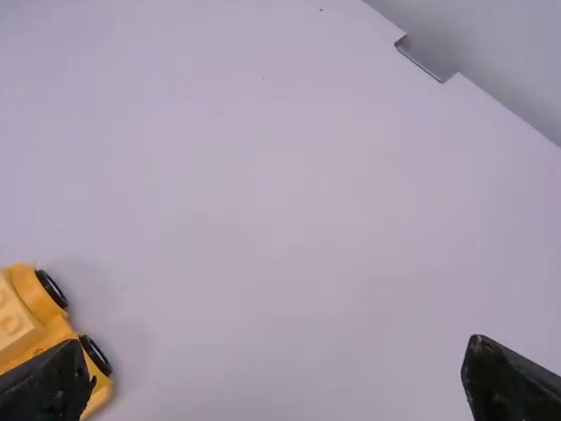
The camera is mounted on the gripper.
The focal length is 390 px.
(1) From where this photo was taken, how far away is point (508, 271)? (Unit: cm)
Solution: 29.3
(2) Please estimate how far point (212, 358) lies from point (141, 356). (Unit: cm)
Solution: 4.2
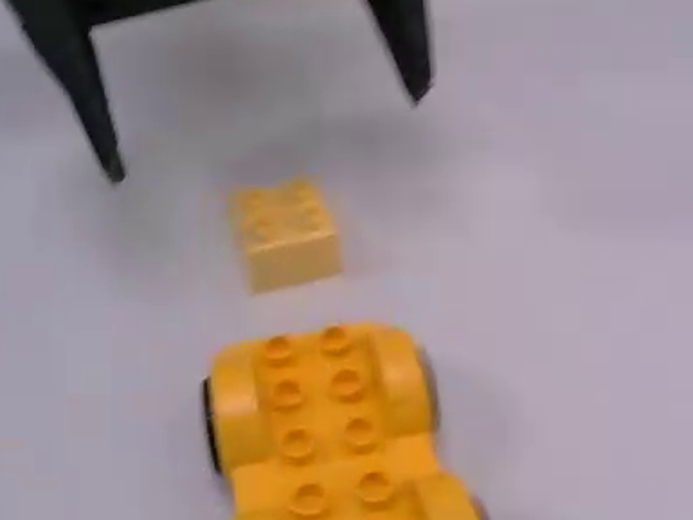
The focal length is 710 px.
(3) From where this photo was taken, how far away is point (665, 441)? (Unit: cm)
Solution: 19.9
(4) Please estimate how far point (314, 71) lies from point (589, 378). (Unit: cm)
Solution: 21.4
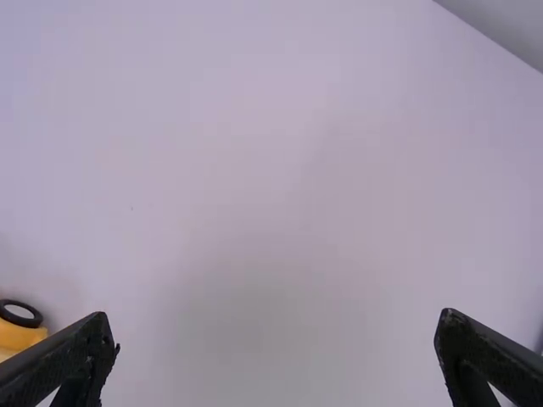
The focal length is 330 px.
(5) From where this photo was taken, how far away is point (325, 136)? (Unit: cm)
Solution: 26.0
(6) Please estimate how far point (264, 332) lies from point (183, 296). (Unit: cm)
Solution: 6.0
